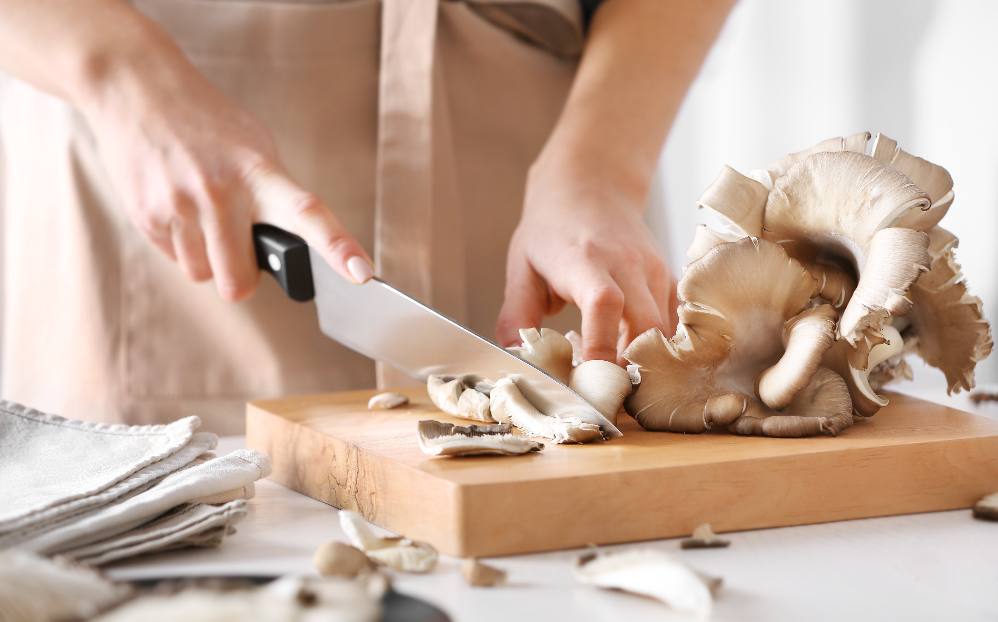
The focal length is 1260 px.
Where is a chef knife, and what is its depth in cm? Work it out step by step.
Location: (406, 326)
Opposite edges: (257, 254), (619, 434)
Size in pixels = √((619 − 257)² + (434 − 254)²) = 404 px
True size ≈ 21.0 cm
Distance = focal length × true size / size in pixels = 1260 × 21.0 / 404 = 65.5 cm
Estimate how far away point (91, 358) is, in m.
0.814
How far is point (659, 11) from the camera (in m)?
0.847
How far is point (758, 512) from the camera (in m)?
0.499
